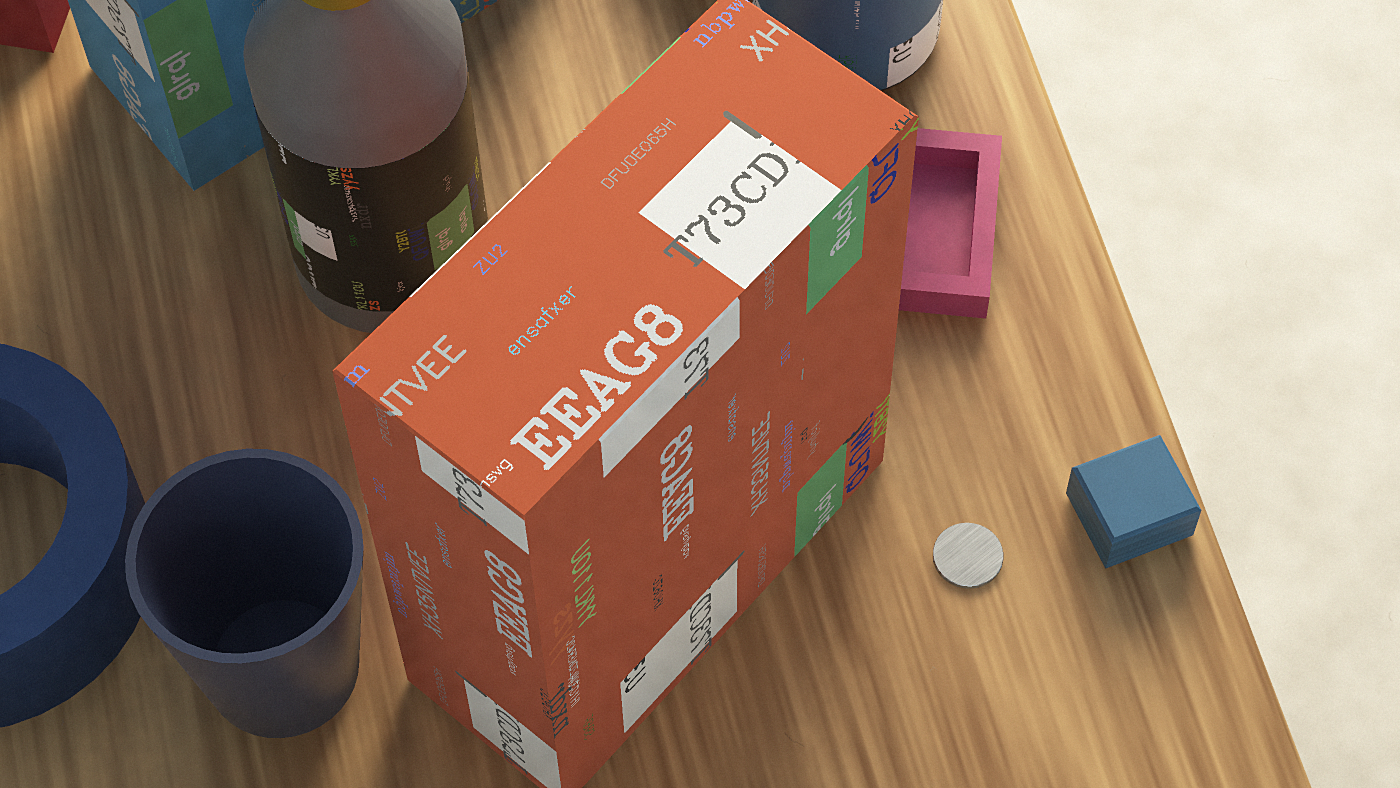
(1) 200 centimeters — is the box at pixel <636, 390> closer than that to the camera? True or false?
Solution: true
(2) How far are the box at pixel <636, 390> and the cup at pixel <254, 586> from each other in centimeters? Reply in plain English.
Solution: The box at pixel <636, 390> and the cup at pixel <254, 586> sit about 22.4 centimeters from each other.
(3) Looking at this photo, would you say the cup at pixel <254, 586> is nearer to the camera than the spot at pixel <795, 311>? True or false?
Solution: false
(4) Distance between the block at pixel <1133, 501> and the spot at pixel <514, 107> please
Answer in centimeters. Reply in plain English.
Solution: The segment joining the block at pixel <1133, 501> and the spot at pixel <514, 107> has a length of 25.9 centimeters.
